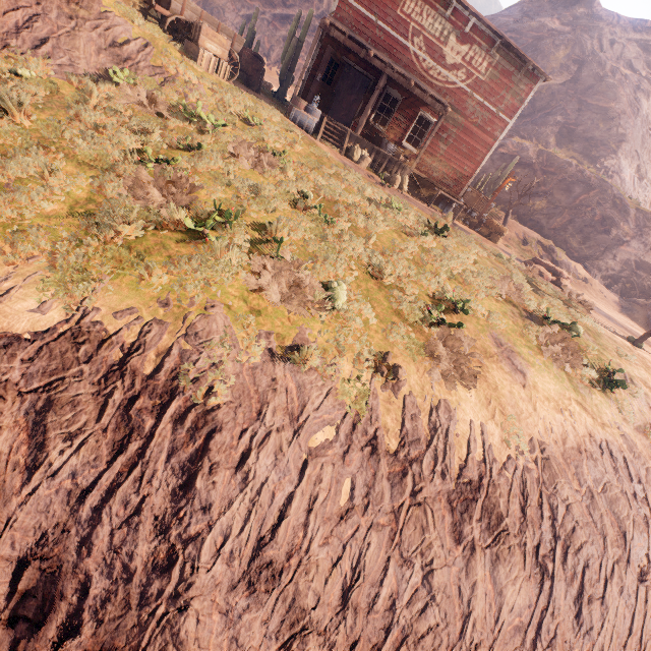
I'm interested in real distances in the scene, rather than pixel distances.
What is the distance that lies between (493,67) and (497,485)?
18275mm

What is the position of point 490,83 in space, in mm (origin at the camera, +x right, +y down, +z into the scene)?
(7867, -11498, 15492)

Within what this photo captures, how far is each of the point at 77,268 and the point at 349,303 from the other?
4.32 metres

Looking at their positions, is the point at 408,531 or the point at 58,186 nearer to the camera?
the point at 408,531

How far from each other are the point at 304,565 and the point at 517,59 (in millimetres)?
20893

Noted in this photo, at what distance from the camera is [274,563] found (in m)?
4.30

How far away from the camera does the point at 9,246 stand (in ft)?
15.2

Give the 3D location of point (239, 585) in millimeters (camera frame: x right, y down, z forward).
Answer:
(-1106, 3343, 4188)

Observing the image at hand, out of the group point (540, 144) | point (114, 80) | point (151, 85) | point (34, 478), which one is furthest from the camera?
point (540, 144)

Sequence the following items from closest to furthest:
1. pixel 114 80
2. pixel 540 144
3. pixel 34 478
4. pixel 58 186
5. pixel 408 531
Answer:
pixel 34 478 → pixel 408 531 → pixel 58 186 → pixel 114 80 → pixel 540 144

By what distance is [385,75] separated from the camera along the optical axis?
13656 millimetres

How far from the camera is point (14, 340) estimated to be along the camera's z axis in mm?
3980

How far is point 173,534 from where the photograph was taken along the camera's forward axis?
400cm

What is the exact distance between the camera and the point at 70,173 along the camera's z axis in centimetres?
597

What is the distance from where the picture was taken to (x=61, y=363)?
4.07 m

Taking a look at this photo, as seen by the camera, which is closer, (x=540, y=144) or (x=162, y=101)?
(x=162, y=101)

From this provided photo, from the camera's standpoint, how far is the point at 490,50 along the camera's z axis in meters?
14.8

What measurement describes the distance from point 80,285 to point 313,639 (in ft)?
19.0

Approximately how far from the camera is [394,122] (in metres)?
16.2

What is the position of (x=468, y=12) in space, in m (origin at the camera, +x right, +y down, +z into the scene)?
(6.16, -13.48, 14.02)

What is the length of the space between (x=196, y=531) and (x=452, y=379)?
4.69 m

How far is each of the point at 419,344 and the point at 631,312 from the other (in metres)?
25.0

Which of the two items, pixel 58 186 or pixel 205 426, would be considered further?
pixel 58 186
